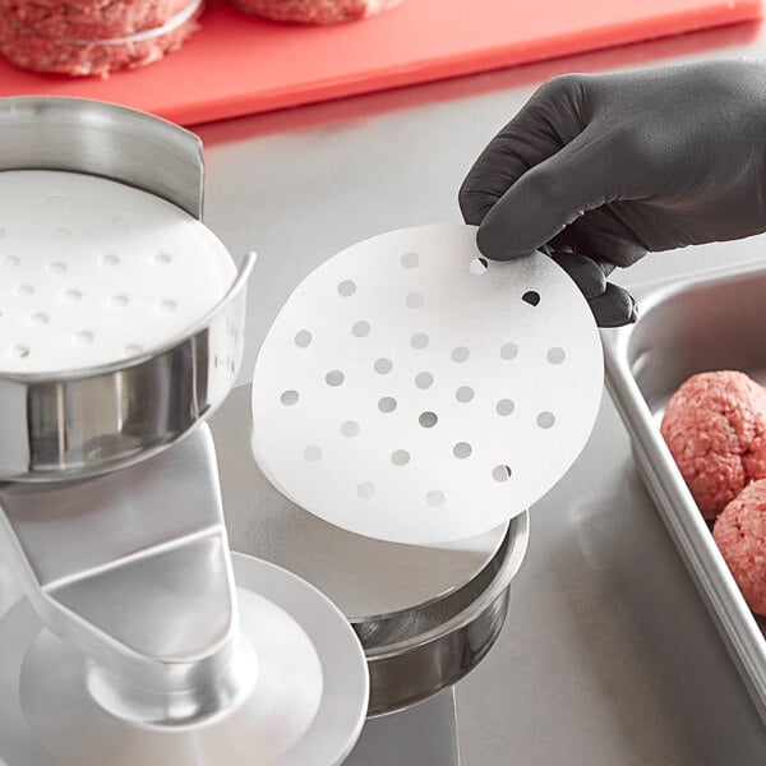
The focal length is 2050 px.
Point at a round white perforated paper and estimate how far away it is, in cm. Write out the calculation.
Location: (427, 386)
Endpoints: (255, 434), (598, 337)
Size in pixels = √((598 - 255)² + (434 - 337)²) = 356 px
Actual size ≈ 12.8 cm
Distance from the camera = focal length · actual size / size in pixels = 2050 · 12.8 / 356 = 73.7 cm
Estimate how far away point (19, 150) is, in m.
0.599
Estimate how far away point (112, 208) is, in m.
0.600
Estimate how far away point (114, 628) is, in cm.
57.5
